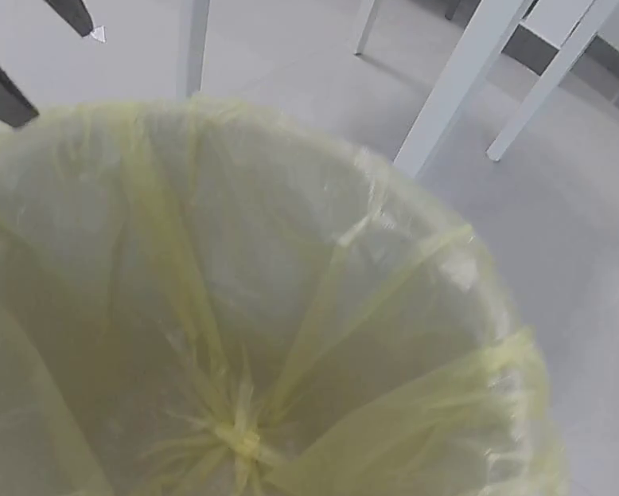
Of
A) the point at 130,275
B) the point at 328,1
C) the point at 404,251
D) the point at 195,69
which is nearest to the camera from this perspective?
the point at 404,251

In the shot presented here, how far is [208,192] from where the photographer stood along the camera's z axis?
0.18 meters

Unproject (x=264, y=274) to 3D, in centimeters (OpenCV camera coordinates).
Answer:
(-2.3, 1.3, 21.0)

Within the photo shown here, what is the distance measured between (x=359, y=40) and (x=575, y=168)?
51.3cm

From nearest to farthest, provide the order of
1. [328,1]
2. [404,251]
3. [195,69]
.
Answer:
[404,251] → [195,69] → [328,1]

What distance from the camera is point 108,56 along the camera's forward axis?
24.27 inches

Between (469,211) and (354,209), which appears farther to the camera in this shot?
(469,211)

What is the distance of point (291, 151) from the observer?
0.17m

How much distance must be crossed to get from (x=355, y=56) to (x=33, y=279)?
0.77 meters

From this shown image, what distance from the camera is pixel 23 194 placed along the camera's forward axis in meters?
0.14

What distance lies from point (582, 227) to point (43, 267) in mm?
770

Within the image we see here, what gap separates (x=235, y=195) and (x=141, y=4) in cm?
79.7

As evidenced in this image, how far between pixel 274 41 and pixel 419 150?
0.54 m

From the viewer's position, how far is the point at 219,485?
27.0cm

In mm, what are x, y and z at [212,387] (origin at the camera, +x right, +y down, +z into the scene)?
(-72, 99, 286)

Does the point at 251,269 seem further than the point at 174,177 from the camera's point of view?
Yes

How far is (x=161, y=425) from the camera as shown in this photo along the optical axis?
0.28 m

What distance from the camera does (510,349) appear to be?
4.85 inches

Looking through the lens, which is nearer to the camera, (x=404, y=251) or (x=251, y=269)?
(x=404, y=251)

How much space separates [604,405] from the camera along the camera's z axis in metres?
0.42

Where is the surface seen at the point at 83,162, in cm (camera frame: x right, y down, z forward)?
(-9.0, -3.7, 15.7)

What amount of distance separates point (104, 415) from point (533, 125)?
947mm

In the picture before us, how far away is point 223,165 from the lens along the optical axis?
0.18 meters
